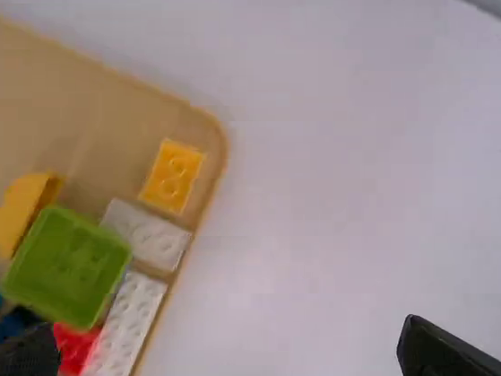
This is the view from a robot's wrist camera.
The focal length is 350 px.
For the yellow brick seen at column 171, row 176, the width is 0.032 m.
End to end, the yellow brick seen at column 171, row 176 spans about 0.050 m.
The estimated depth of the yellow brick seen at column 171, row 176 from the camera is 0.255 m.
